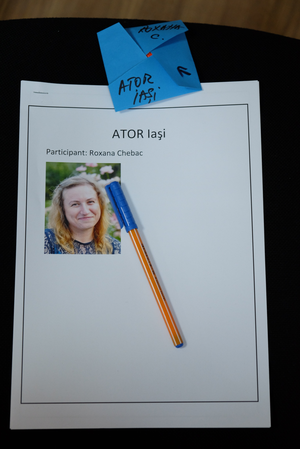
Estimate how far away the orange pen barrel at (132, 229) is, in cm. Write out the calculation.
Endpoints: (110, 182), (179, 347)
Physical span ≈ 15.0 cm
Span in pixels = √((179 − 110)² + (347 − 182)²) = 179 px
Focal length ≈ 760 px
Depth = focal length × physical span / span in pixels = 760 × 15.0 / 179 = 63.7 cm
